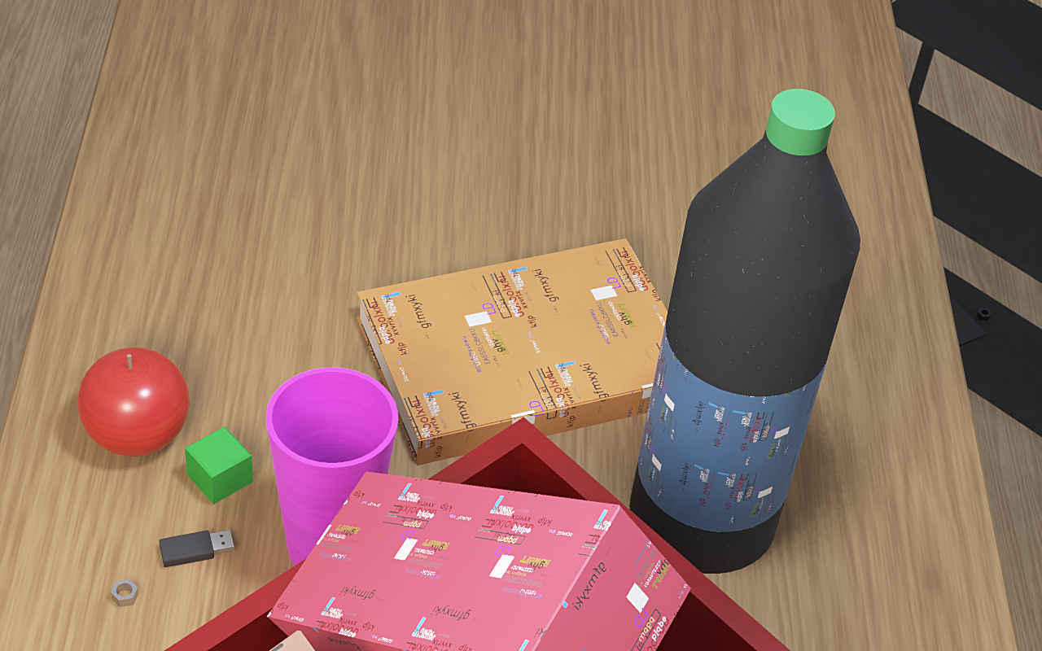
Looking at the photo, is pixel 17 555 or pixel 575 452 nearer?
pixel 17 555

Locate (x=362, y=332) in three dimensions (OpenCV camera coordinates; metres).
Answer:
(-0.100, 0.004, 1.186)

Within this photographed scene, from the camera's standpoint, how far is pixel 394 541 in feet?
2.95

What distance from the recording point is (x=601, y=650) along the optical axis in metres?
0.81

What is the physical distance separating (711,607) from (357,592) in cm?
19.6

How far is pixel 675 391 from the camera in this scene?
0.99 meters

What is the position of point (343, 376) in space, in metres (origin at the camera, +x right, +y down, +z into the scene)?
(-0.096, 0.027, 1.012)

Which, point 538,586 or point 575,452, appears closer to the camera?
point 538,586

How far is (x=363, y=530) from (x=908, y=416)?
0.41 metres

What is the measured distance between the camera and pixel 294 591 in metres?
0.92

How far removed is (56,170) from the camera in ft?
8.49

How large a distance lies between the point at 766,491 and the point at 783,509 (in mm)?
88

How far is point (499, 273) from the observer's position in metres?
1.20

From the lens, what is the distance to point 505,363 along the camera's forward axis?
1147 mm

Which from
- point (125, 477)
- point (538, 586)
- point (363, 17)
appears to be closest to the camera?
point (538, 586)

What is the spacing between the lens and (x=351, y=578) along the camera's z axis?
898 mm

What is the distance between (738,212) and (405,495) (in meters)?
0.21
